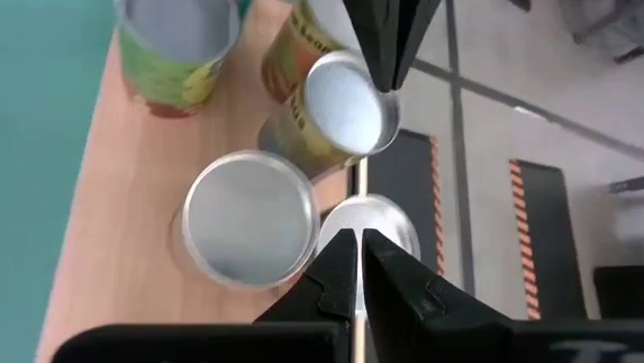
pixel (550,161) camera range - 7.0 ft.
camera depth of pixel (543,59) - 8.0 ft.
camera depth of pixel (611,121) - 8.6 ft.
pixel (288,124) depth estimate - 0.8 ft.
